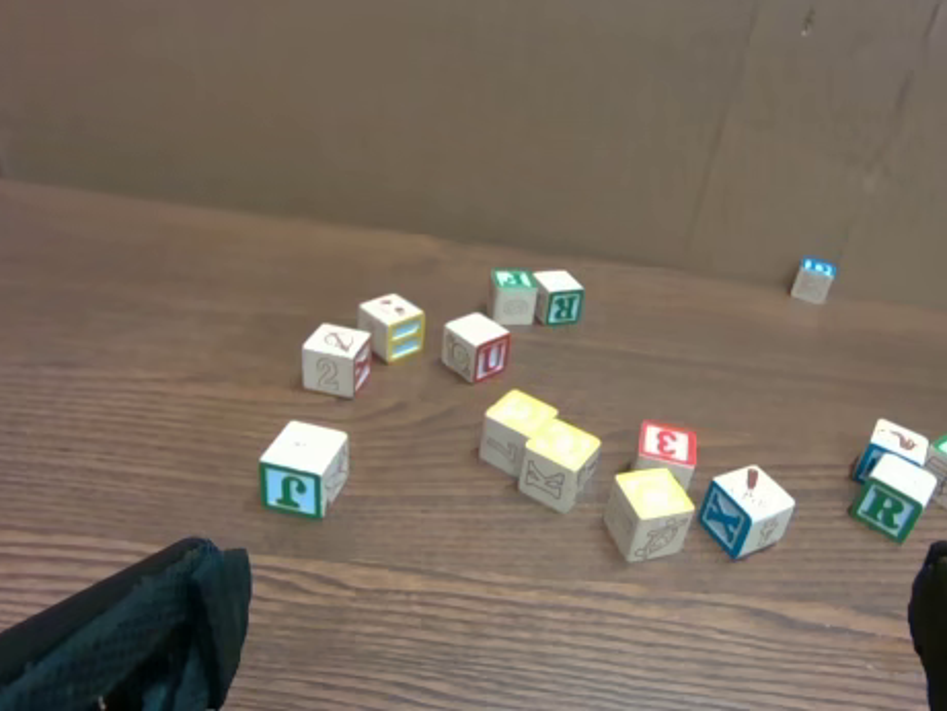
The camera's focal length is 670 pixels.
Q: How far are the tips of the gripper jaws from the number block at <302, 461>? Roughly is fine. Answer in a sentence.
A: The gap between the jaw tips and the number block at <302, 461> is about 0.23 m.
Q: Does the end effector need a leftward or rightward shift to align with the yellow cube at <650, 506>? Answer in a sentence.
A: Horizontally, the yellow cube at <650, 506> is offset from the gripper to the right.
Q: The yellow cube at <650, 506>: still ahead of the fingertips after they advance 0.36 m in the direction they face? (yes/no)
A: no
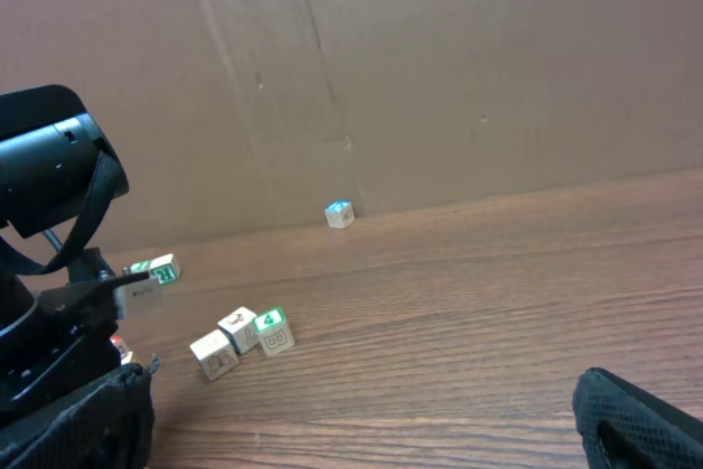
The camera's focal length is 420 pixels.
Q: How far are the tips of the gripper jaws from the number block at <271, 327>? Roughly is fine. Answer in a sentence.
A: The gap between the jaw tips and the number block at <271, 327> is about 0.32 m.
